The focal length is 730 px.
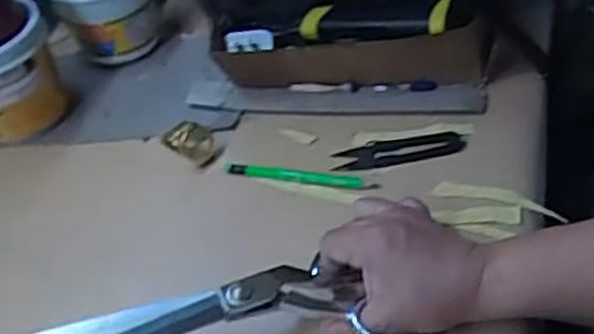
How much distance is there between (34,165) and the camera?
634 millimetres

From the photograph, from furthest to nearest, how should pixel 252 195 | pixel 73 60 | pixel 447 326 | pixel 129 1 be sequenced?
pixel 73 60
pixel 129 1
pixel 252 195
pixel 447 326

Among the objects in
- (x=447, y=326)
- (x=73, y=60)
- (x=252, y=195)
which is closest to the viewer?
(x=447, y=326)

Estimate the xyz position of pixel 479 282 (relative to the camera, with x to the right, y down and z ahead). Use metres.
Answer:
(0.105, 0.066, 0.409)

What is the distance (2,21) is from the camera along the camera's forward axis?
0.58 m

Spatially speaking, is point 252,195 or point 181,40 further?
point 181,40

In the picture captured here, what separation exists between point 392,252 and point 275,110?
228 mm

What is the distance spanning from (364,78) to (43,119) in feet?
0.89

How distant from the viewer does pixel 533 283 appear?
402 mm

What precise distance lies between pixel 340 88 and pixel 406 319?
246 millimetres

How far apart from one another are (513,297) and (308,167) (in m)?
0.21

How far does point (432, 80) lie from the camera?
589 millimetres

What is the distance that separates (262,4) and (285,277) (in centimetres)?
25.3

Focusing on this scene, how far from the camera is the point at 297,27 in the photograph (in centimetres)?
61.3

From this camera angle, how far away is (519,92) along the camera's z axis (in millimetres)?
562

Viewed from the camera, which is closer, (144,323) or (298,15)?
(144,323)

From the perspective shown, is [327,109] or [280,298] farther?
[327,109]

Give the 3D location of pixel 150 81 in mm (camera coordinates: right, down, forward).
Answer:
(-130, -77, 673)

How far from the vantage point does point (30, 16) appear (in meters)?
0.59

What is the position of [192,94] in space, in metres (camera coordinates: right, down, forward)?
(-0.090, -0.064, 0.650)

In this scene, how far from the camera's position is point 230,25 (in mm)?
634

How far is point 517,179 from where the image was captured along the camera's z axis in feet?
1.73

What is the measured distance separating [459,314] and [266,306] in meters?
0.11
